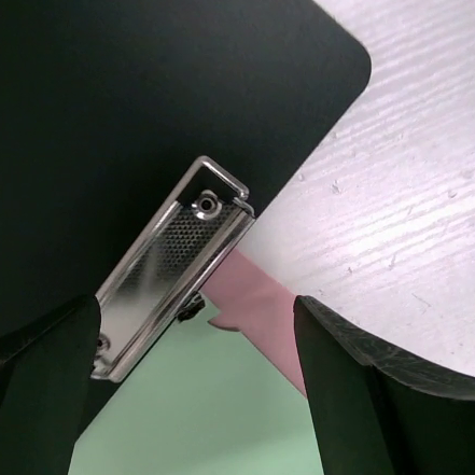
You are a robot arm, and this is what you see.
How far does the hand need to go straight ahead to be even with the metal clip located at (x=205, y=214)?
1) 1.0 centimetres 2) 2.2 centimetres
2
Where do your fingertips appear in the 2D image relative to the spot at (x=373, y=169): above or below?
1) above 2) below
2
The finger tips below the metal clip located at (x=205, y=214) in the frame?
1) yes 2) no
1
